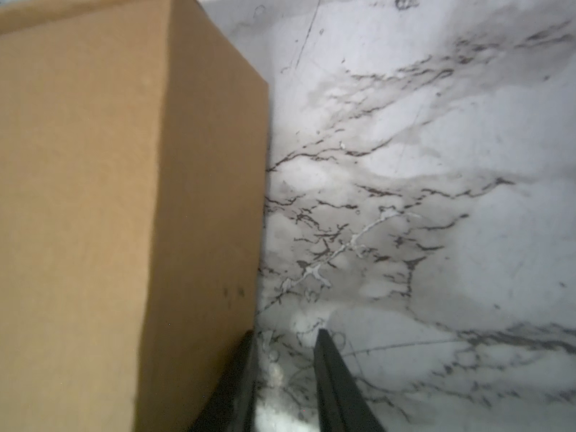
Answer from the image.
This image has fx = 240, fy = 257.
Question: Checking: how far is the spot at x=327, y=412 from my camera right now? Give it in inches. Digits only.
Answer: 2.8

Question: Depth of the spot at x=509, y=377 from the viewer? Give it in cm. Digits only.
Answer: 8.2

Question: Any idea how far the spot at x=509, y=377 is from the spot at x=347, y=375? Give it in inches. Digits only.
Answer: 2.3

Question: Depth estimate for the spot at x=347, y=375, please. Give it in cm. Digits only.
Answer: 7.1

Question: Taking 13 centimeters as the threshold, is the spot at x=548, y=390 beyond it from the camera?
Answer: No

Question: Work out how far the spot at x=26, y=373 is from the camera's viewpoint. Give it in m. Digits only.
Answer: 0.067

